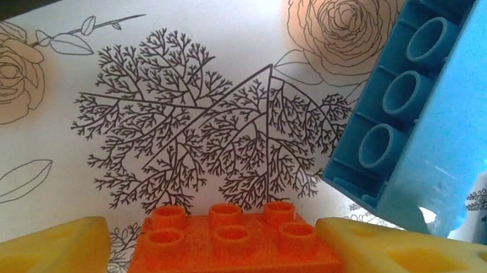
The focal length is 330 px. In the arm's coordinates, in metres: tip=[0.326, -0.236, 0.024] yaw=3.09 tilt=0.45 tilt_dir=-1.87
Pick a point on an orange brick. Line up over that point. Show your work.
Orange brick: pixel (233, 261)
Going straight down, the gripper lands at: (225, 230)
Offset right in the image: about -0.001 m
Offset up in the image: about 0.001 m
Image right, in the arm's axes = (cos(yaw), sin(yaw)) = (cos(3.09), sin(3.09)) = (-0.999, 0.052)
Image up, in the arm's axes = (-sin(yaw), cos(yaw)) = (-0.052, -0.999)
Move = offset right * image right + offset up * image up = -0.001 * (-0.999, 0.052) + 0.001 * (-0.052, -0.999) = (0.001, -0.001) m
Goal = tip + move = (0.326, -0.236) + (0.001, -0.001) = (0.327, -0.237) m
Length of the move = sqrt(0.001^2 + (-0.001)^2) = 0.001 m
Already lined up (within 0.02 m)? 0.001 < 0.02, so yes
